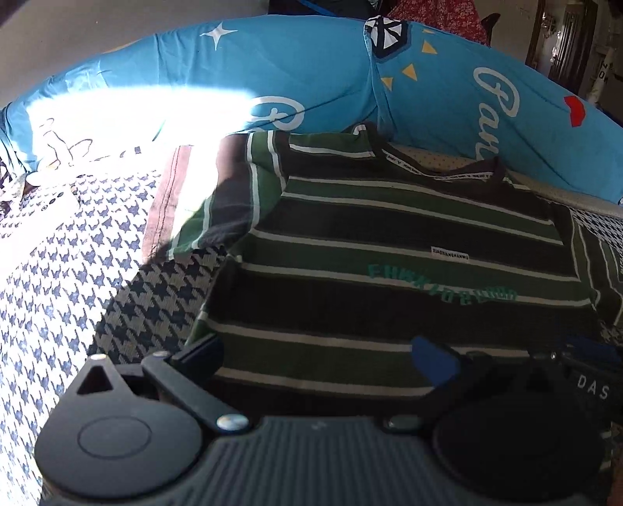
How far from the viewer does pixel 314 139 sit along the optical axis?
28.2 cm

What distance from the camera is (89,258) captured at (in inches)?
8.87

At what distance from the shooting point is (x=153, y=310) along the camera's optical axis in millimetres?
204

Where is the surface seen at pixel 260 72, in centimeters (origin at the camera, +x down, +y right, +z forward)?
(-23.5, -6.9, 28.5)

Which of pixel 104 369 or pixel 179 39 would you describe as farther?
pixel 179 39

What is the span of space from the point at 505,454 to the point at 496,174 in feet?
1.17

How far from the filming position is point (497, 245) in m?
0.25

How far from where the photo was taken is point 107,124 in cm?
30.2

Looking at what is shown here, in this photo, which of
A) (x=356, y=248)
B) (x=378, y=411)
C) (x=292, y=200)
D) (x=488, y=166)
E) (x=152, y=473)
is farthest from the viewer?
(x=488, y=166)

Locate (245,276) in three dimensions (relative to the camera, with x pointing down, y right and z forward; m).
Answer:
(0.006, -0.056, 0.219)

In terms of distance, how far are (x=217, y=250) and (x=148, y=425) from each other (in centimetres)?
20.1

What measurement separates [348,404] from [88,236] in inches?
11.98

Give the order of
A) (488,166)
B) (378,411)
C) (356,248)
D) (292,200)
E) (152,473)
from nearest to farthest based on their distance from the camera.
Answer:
(152,473), (378,411), (356,248), (292,200), (488,166)

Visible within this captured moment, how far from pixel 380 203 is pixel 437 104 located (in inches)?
6.67

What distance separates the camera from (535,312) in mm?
207

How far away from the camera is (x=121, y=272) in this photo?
22.2 centimetres

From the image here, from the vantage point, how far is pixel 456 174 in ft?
1.02

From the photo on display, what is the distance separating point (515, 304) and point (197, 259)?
0.922ft

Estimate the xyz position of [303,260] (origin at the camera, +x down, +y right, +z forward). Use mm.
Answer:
(-6, -12, 230)

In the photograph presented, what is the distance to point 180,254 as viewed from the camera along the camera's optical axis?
237mm

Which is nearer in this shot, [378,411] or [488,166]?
[378,411]

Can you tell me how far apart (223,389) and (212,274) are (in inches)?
3.78
